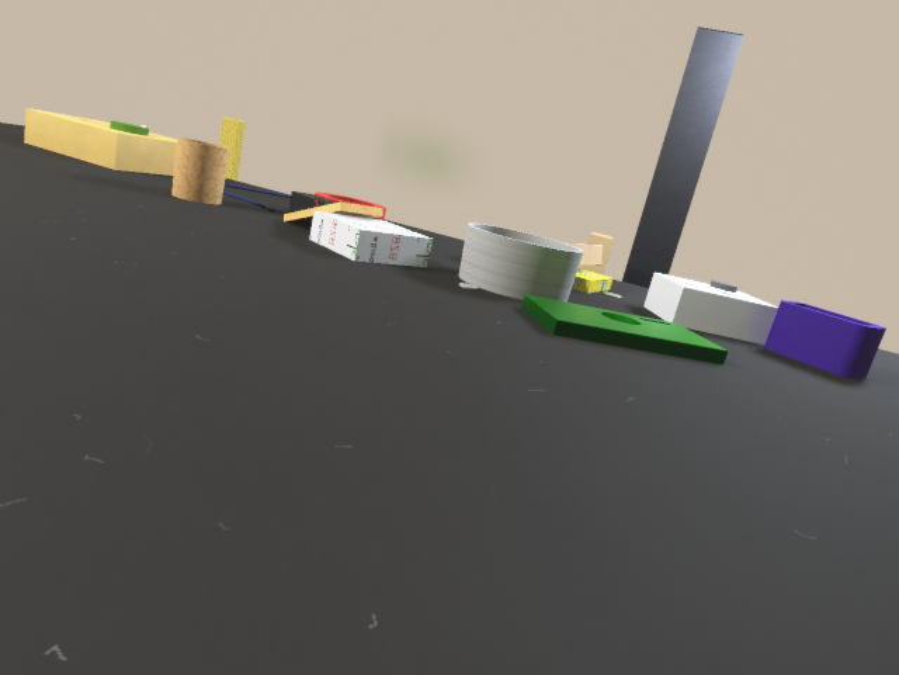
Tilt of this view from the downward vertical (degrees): 75
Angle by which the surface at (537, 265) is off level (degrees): 87
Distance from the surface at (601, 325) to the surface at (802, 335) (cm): 27
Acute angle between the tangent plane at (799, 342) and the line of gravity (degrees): 0
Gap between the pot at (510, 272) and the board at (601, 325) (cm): 4
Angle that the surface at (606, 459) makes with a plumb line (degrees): 90
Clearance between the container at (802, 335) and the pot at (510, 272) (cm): 22
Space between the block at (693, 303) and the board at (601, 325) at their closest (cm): 7
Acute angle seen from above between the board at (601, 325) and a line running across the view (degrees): 11
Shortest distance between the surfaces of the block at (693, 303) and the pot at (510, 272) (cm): 12
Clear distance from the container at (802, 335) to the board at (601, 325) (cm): 13
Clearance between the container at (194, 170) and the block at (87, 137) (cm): 16
